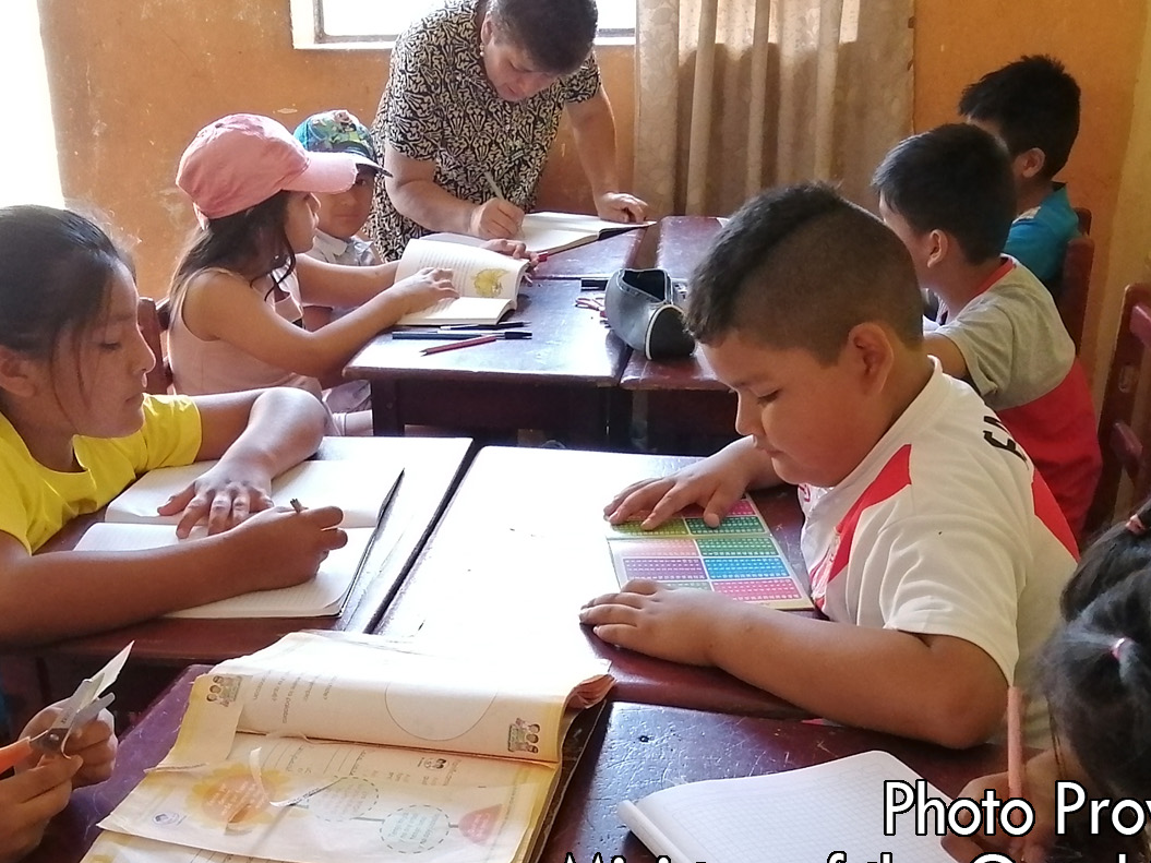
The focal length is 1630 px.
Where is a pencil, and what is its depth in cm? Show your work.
Position in the image: (1015, 743)
Edge pixels: (1015, 687), (1015, 796)
Apparent size = 796 - 687 = 109 px
Actual size ≈ 7.1 cm
Depth = focal length · actual size / apparent size = 1630 · 7.1 / 109 = 106.2 cm
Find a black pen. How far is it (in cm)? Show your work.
Position in the image: (466, 335)
Edge pixels: (388, 335), (530, 333)
Apparent size = √((530 - 388)² + (335 - 333)²) = 142 px
Actual size ≈ 18.0 cm
Depth = focal length · actual size / apparent size = 1630 · 18.0 / 142 = 206.6 cm
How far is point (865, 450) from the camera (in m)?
1.345
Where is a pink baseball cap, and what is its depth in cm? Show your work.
Position in the image: (254, 167)
Edge pixels: (178, 168), (355, 163)
Apparent size = √((355 - 178)² + (168 - 163)²) = 177 px
Actual size ≈ 22.7 cm
Depth = focal length · actual size / apparent size = 1630 · 22.7 / 177 = 209.0 cm
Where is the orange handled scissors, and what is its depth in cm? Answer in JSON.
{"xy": [55, 733], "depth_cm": 108.3}
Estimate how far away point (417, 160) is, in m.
2.750
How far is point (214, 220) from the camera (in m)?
2.114
